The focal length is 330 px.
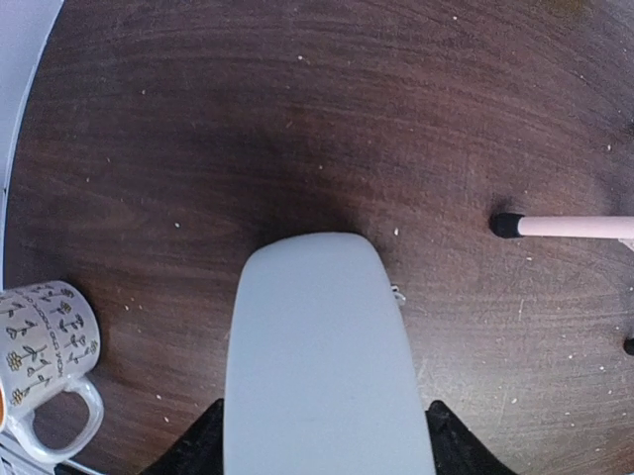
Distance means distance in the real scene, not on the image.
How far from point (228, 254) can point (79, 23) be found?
288 mm

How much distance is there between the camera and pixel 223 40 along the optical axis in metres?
0.226

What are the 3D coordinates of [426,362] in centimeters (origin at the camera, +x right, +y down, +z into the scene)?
(7.9, 9.1, 24.5)

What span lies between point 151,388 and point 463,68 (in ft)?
1.225

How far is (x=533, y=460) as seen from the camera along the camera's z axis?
0.256m

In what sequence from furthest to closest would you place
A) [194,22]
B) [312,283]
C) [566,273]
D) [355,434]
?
[566,273] → [194,22] → [312,283] → [355,434]

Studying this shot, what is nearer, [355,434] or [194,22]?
[355,434]

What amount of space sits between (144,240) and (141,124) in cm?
9.4

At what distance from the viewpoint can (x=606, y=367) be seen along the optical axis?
0.835 feet

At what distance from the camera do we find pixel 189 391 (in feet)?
0.784

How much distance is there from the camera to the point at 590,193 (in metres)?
0.244

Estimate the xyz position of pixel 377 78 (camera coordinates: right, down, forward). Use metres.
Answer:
(0.040, -0.129, 0.232)

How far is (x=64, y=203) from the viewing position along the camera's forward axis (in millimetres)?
227

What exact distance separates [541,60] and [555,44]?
3.7cm

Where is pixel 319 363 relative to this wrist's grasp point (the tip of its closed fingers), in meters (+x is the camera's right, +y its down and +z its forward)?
(-0.003, -0.017, 0.006)

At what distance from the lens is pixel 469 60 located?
233 mm

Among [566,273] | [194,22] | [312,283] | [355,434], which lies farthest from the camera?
[566,273]

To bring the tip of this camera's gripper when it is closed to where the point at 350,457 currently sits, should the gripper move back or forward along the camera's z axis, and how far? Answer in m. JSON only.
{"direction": "back", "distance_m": 0.022}

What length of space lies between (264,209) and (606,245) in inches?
12.59

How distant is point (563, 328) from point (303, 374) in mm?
275

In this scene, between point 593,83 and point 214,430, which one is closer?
point 214,430

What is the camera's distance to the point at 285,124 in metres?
0.231

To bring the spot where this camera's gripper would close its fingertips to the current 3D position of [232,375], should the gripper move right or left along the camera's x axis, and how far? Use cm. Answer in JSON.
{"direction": "left", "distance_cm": 3.0}

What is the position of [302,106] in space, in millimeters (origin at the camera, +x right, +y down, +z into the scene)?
(-17, -104, 231)

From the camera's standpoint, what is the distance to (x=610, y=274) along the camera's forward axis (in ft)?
0.816

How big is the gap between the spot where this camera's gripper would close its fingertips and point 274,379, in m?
0.021
